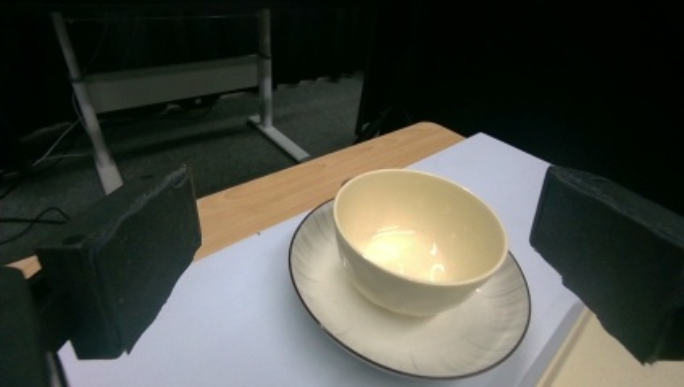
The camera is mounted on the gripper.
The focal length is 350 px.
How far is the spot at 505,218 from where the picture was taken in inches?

14.9 inches

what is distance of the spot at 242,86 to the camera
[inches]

65.4 inches

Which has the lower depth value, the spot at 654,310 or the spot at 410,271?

the spot at 654,310

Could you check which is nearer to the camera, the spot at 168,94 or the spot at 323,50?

the spot at 168,94

